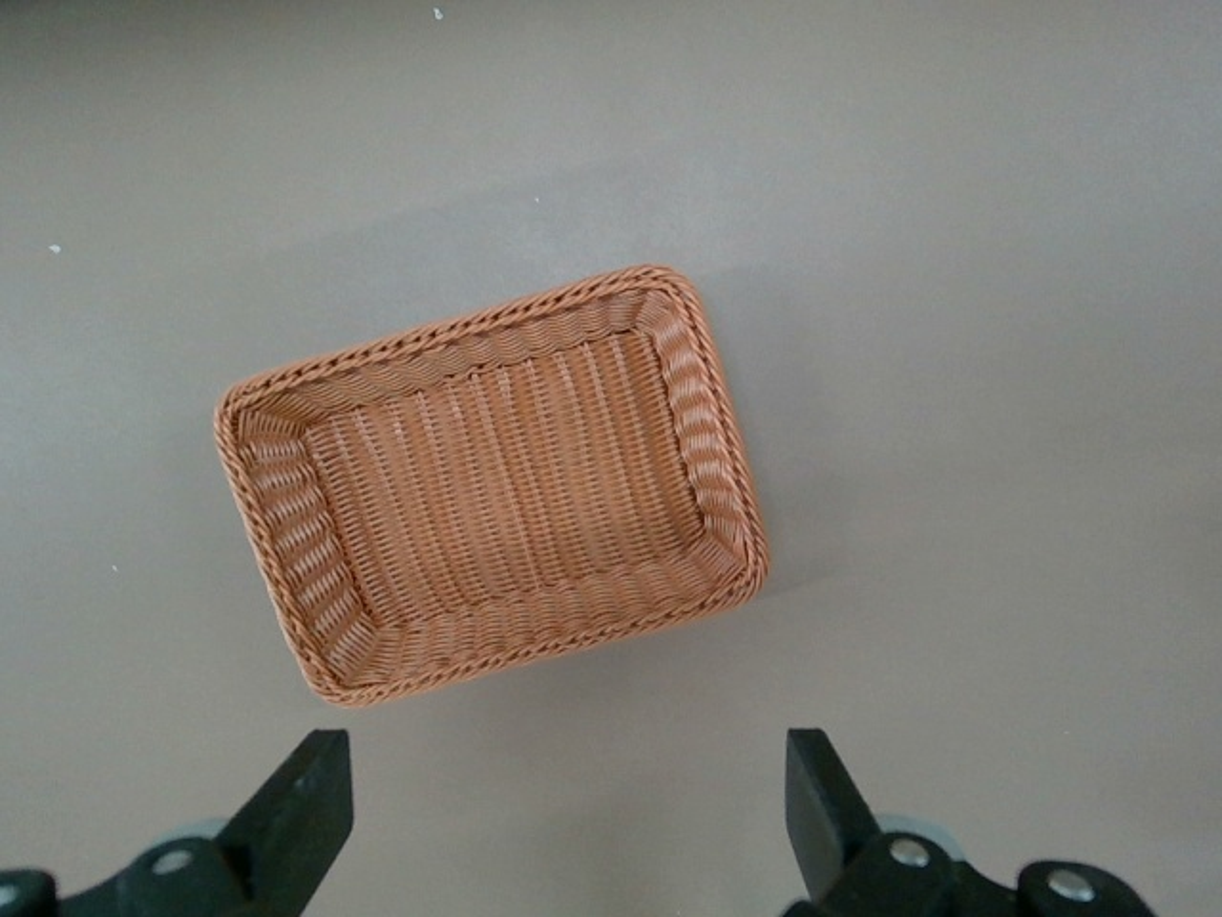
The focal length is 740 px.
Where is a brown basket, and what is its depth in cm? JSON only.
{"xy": [506, 486], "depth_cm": 56.1}
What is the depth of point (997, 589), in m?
0.579
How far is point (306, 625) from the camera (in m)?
0.526
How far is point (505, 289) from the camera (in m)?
0.546
